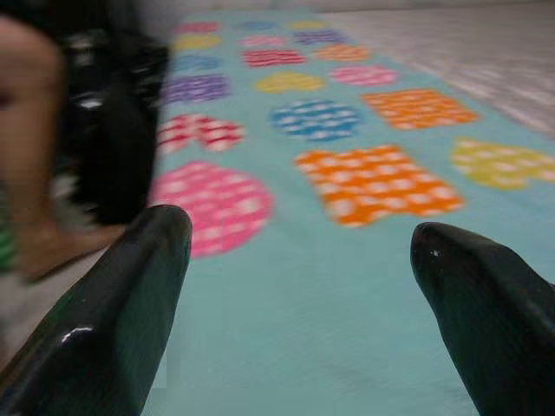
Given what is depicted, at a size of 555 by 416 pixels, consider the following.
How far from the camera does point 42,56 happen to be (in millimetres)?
738

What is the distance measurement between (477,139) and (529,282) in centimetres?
44.7

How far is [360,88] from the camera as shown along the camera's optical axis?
605mm

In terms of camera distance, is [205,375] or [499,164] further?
[499,164]

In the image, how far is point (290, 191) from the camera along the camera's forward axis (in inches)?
14.01

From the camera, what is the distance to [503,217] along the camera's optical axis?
0.322 meters

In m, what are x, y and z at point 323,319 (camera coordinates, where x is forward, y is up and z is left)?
(0.234, -0.075, -0.028)

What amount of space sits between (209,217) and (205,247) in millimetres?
38

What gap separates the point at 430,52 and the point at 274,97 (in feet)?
1.615

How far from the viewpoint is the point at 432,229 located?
0.309 feet

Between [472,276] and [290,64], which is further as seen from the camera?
[290,64]

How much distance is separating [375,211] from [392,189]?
4.4 cm

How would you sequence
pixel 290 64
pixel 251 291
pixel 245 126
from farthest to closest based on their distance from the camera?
pixel 290 64 → pixel 245 126 → pixel 251 291

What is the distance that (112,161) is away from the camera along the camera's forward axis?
84.0 cm

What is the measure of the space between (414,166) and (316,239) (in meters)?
0.171

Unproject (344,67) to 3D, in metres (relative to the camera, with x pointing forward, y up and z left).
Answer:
(0.718, 0.283, -0.129)

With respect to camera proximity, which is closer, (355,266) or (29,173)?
(355,266)

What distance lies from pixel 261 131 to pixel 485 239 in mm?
412

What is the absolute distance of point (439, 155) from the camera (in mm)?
416

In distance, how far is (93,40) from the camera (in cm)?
91.0

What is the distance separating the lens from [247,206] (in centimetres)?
33.4

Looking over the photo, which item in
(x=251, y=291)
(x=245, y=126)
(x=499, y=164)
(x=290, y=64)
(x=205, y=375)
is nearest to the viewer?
(x=205, y=375)

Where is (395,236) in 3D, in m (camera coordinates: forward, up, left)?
(0.300, -0.025, -0.096)
